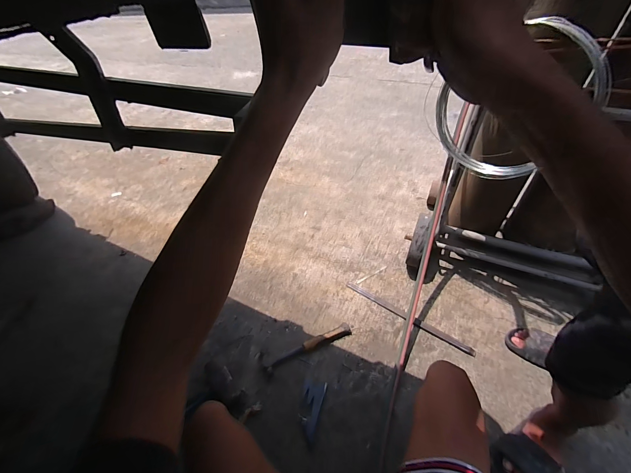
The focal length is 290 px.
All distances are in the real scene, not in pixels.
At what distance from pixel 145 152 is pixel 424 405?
223.5cm

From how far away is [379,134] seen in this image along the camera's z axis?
85.29 inches

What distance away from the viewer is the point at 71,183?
1715mm

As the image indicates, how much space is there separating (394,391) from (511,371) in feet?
1.319

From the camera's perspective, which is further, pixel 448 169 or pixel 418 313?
pixel 418 313

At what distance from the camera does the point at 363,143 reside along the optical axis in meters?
2.078

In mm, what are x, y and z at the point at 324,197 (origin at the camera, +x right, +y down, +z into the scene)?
(52, -225, 1639)

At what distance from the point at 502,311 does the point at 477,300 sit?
93 millimetres

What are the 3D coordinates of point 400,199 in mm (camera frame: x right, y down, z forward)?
(476, -206, 1598)

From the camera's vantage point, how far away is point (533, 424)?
0.768 meters

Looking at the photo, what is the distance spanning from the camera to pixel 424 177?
1.707 meters

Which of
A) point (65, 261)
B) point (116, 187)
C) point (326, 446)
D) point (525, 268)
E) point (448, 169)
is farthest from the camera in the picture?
point (116, 187)

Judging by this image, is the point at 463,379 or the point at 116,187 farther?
the point at 116,187

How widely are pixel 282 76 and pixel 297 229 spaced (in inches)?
49.60

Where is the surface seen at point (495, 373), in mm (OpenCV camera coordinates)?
(594, 454, 948)

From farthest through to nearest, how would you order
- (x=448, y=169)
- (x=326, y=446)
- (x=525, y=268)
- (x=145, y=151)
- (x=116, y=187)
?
(x=145, y=151)
(x=116, y=187)
(x=525, y=268)
(x=448, y=169)
(x=326, y=446)

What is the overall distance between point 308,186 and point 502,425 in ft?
4.424

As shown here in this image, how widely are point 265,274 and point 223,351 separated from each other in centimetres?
36.2

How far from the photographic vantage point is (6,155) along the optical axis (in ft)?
4.172

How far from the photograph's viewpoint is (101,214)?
160.0cm

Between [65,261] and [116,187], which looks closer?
[65,261]

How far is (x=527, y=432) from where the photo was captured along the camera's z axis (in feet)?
2.545

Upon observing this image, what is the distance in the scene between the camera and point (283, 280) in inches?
49.22
